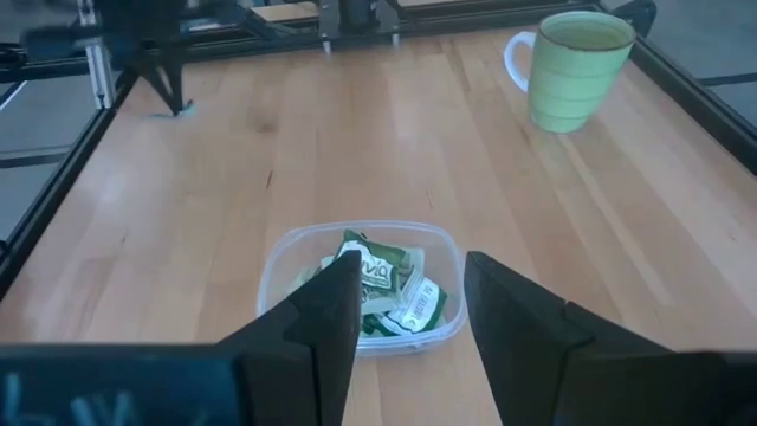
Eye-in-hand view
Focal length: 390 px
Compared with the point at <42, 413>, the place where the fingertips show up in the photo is higher.
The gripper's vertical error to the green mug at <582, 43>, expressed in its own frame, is 80 mm up.
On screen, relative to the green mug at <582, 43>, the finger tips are lower.
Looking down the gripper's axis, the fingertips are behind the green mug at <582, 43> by 308 mm.
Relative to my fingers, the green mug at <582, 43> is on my right.
